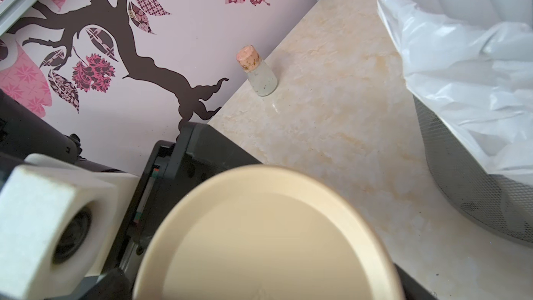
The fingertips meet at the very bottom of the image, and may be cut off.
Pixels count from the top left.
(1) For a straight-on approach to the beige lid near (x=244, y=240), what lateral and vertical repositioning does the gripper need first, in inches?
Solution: 0.2 inches left, then 0.8 inches up
